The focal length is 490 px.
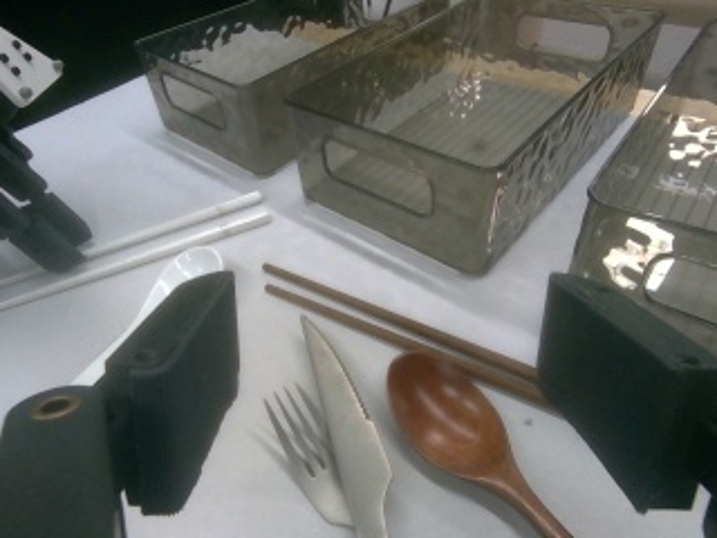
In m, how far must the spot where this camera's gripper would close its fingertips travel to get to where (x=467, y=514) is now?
0.133

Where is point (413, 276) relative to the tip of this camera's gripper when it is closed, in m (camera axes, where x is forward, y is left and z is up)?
(0.184, -0.027, 0.002)

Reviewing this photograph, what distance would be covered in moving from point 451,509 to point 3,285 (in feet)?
1.027

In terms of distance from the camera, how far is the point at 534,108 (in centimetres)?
42.7

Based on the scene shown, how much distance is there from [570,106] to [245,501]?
0.875 feet

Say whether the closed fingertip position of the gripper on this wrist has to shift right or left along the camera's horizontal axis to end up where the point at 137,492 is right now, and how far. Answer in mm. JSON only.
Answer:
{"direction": "left", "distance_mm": 37}

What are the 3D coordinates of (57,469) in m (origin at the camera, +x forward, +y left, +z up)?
(0.051, 0.032, -0.021)

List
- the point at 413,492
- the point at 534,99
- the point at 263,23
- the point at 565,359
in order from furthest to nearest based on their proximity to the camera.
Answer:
the point at 263,23
the point at 534,99
the point at 413,492
the point at 565,359

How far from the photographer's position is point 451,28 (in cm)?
42.7

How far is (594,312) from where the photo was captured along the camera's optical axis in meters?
0.082

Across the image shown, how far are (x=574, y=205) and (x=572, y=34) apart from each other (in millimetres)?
183

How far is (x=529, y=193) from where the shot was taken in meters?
0.289

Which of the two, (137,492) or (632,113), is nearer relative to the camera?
(137,492)

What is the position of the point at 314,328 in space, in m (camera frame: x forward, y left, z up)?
(0.252, 0.023, -0.031)

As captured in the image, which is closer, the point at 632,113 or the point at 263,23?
the point at 632,113

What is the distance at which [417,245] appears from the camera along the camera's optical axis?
0.305 meters

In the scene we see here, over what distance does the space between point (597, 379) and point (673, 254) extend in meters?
0.159

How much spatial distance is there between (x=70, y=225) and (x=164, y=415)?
1.042 ft

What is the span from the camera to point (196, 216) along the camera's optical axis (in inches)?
14.01

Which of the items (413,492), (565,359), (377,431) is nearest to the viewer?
(565,359)

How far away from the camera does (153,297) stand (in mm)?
283

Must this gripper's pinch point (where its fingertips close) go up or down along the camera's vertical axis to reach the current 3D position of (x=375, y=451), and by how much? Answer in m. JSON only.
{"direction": "down", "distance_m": 0.070}

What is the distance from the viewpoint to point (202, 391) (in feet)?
0.250

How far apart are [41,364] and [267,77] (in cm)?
23.2

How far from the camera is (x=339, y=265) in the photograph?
0.308 m

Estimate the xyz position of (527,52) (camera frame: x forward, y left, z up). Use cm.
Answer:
(45.0, -15.5, 19.8)
